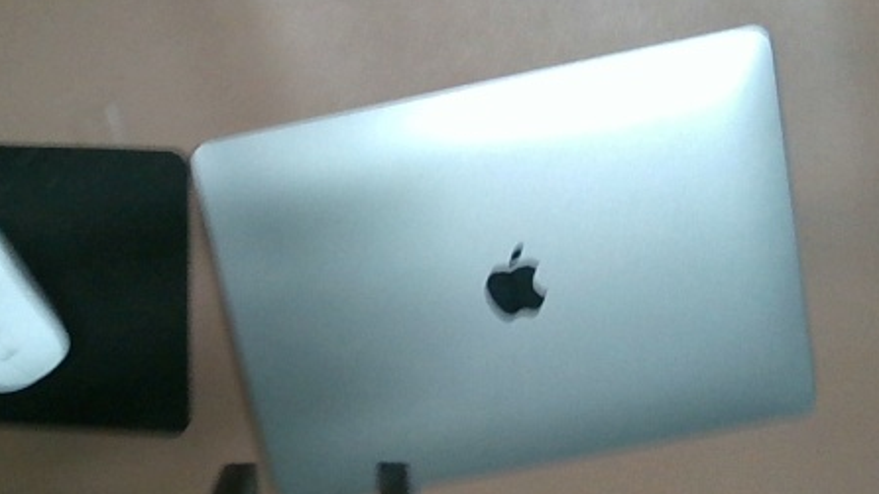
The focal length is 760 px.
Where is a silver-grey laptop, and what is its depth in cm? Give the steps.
Position in the image: (531, 268)
Edges: (232, 331), (790, 216)
Apparent size = √((790 − 232)² + (331 − 216)²) = 570 px
Real size ≈ 30.5 cm
Depth = focal length × real size ÷ apparent size = 760 × 30.5 ÷ 570 = 40.7 cm
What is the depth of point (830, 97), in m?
0.40
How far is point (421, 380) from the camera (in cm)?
41.8
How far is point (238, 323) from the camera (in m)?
0.42
